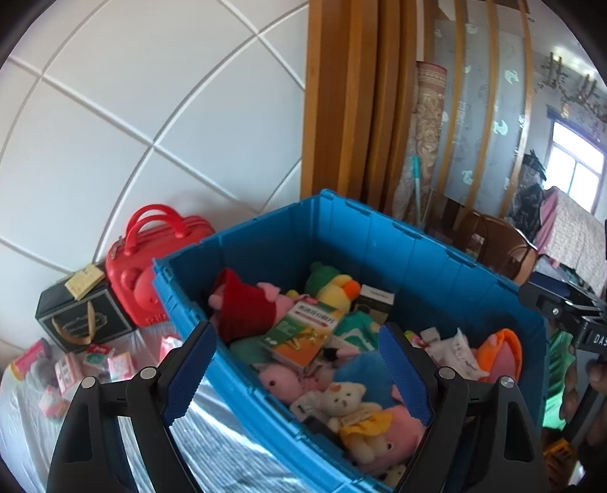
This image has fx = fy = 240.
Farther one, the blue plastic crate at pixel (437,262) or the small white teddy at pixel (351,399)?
the blue plastic crate
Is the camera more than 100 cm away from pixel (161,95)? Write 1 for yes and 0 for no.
0
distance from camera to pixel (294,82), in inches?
approximately 24.3 in
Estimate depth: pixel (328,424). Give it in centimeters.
approximately 20.6 cm
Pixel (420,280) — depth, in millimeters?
approximately 428 mm
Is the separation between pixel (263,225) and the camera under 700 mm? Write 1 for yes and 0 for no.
1
